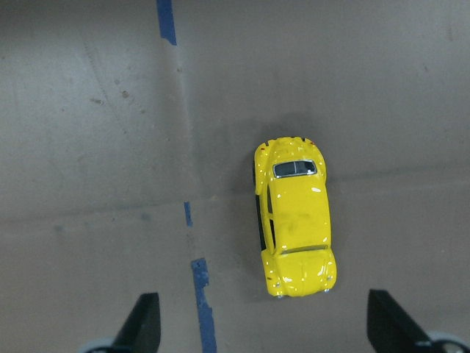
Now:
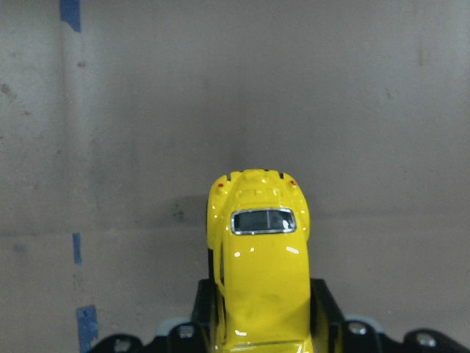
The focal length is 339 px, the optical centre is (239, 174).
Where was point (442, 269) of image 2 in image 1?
out of view
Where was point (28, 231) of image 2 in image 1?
[150, 203]
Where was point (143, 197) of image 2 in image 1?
[235, 169]
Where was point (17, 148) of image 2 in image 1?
[137, 140]
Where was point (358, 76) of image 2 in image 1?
[398, 56]
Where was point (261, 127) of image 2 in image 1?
[323, 105]
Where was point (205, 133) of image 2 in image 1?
[279, 114]
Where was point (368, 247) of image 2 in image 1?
[420, 196]
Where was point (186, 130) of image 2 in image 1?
[264, 113]
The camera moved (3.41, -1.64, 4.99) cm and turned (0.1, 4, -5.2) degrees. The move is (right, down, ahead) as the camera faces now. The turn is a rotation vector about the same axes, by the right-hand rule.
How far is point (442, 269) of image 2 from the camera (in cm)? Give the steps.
Same point in image 1: out of view, so can't triangulate
Estimated depth ≈ 21.0 cm
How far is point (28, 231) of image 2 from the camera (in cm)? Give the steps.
Same point in image 1: (150, 203)
Lens distortion: small
Without the rotation = (150, 203) rotated by (-0.1, -4, 5.2) degrees = (122, 195)
Disparity in x = 122 - 28 = 94 px
Pixels from centre = 122 - 239 = -117 px
Depth = (focal length * move right - pixels from centre * move ahead) / disparity = (339 * 3.41 - (-117) * 4.99) / 94 = (1155.99 - (-583.83)) / 94 = 1739.82 / 94 = 18.5 cm
